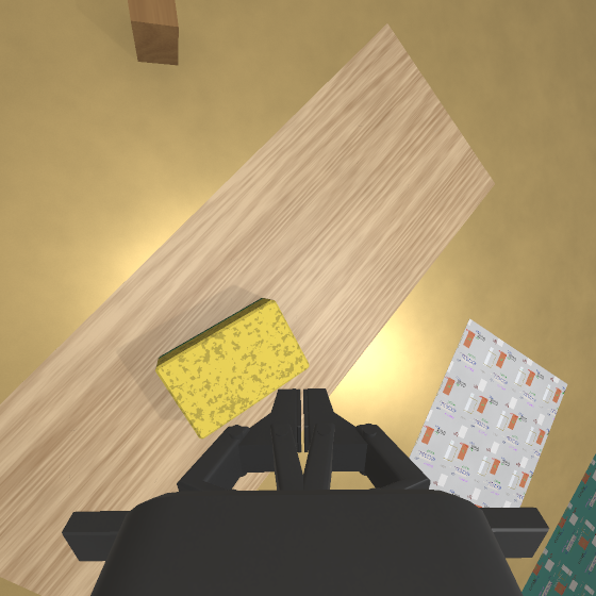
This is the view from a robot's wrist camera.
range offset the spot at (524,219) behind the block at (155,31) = 19 cm
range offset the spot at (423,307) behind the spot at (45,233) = 12 cm
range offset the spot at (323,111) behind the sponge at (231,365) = 6 cm
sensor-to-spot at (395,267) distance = 36 cm
